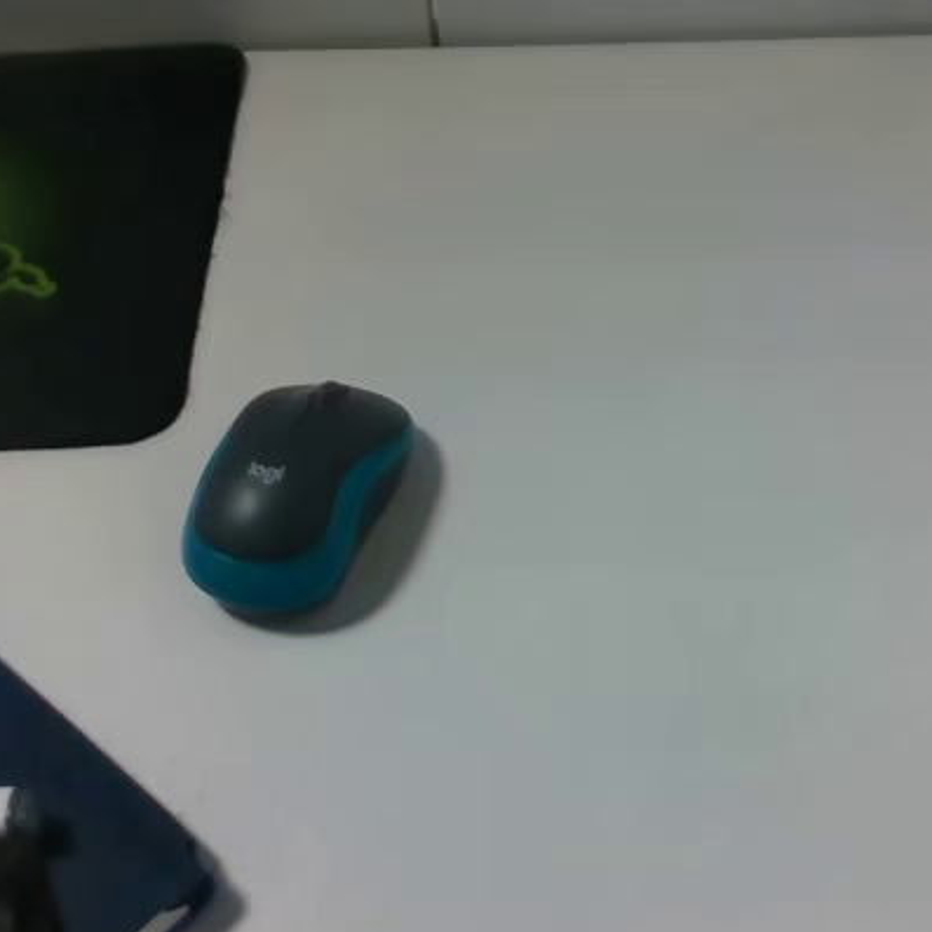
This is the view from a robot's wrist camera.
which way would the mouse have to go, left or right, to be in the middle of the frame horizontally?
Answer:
Right
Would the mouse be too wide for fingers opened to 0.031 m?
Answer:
Yes
